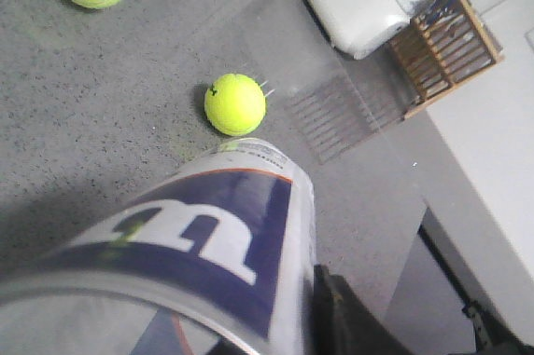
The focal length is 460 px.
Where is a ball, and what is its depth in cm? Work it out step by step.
Position in the image: (235, 100)
Edge pixels: (204, 104), (265, 104)
Size in the image = 265 − 204 = 61 px
Physical size ≈ 6.4 cm
Distance = focal length × physical size ÷ size in the image = 460 × 6.4 ÷ 61 = 48.3 cm
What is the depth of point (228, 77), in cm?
47.0
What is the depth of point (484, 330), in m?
0.41
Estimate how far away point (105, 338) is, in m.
0.14
